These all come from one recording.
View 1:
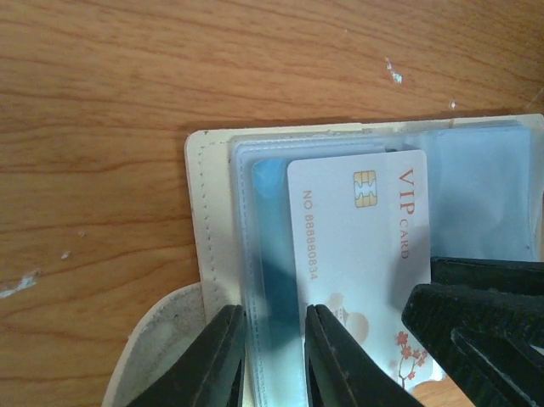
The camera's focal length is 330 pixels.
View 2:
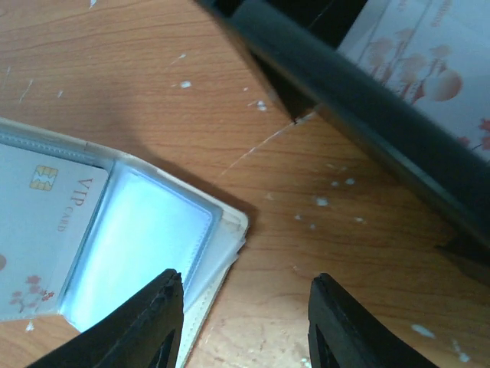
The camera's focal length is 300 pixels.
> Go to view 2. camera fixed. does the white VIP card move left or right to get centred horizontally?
right
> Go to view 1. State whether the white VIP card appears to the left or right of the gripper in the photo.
right
